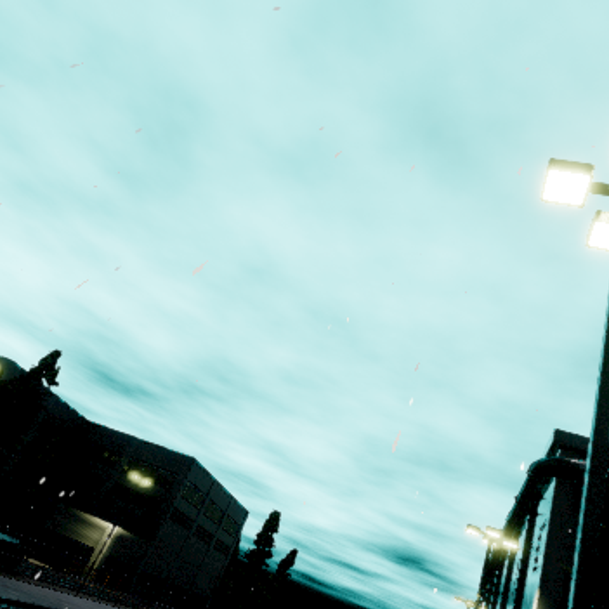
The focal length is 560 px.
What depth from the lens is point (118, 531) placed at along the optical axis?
5716cm

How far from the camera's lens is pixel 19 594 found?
88.8 ft

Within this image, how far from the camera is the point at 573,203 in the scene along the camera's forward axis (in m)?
8.33

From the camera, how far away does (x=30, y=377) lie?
1860 inches

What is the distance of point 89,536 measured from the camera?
187 feet

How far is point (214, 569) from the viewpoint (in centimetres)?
8117

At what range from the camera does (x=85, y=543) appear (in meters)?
56.8

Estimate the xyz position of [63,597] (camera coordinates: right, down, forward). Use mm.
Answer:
(-13318, 16517, 33237)

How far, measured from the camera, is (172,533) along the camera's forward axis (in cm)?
6765

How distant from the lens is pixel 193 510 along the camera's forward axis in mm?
71102
